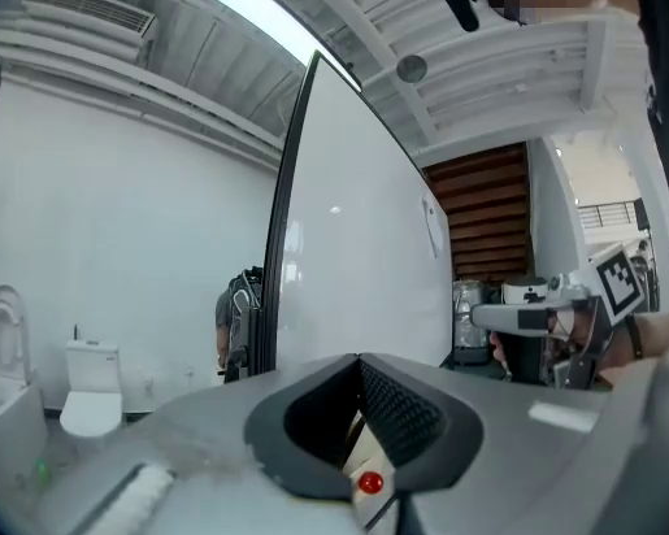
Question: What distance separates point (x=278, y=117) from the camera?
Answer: 1.62 m.

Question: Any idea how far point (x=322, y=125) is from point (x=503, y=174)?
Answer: 2.45 m.

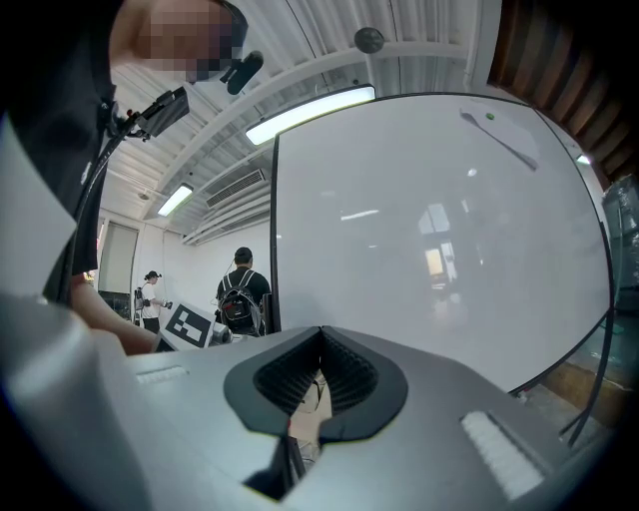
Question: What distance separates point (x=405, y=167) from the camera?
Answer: 0.30 m.

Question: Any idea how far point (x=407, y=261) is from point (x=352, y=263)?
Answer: 0.11 m.

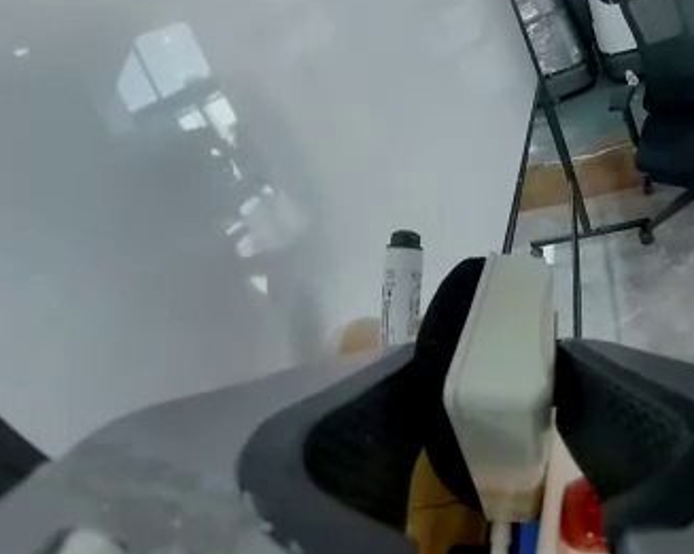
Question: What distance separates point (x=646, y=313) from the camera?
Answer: 0.86 m.

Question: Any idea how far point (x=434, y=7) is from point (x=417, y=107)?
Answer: 0.18 m.

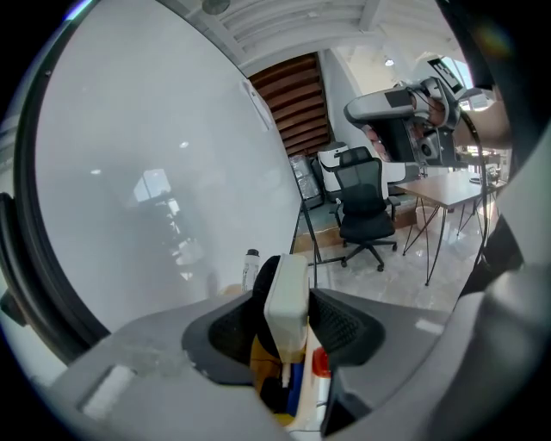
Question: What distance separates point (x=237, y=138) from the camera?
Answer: 0.29 m.

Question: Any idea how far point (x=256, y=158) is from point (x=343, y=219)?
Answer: 1.29 m.

